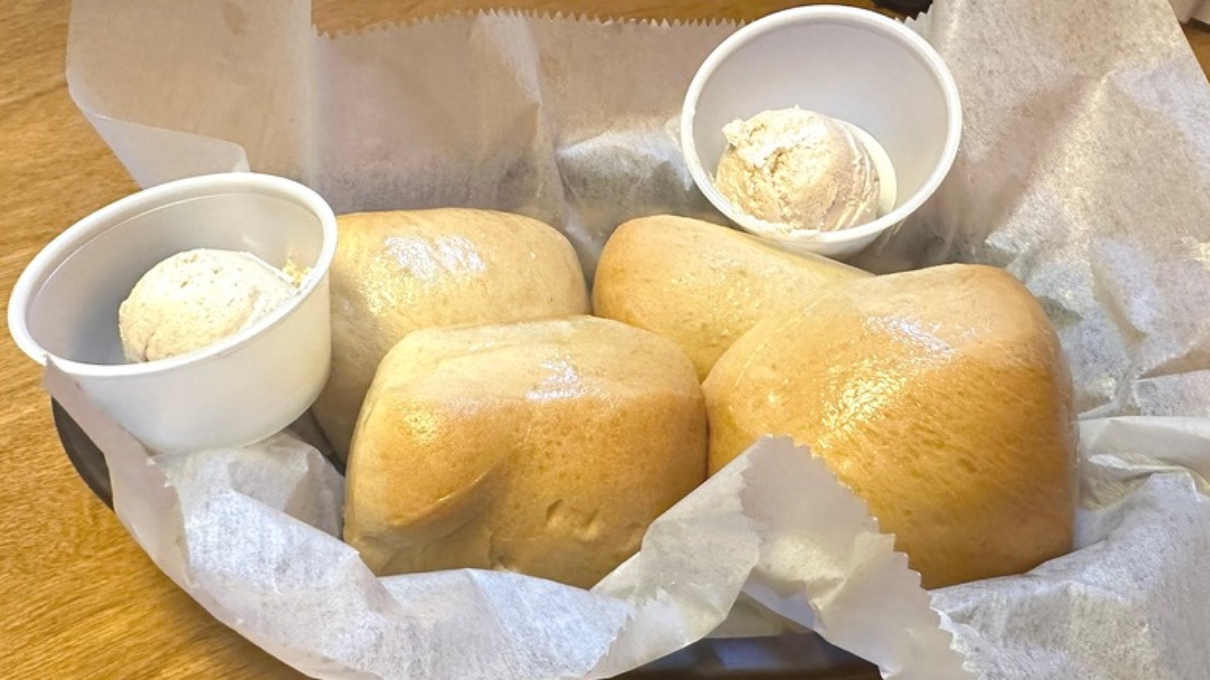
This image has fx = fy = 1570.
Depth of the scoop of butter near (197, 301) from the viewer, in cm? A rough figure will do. Looks like 34 centimetres.
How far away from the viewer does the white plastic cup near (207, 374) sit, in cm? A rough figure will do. Roughly 32 centimetres from the viewpoint.
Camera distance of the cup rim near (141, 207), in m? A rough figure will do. It's 0.35 metres away.
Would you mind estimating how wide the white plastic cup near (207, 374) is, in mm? Looks like 69 millimetres.
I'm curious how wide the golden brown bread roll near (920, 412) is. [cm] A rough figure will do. About 8 centimetres.
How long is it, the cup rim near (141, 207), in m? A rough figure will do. 0.07 metres or so.
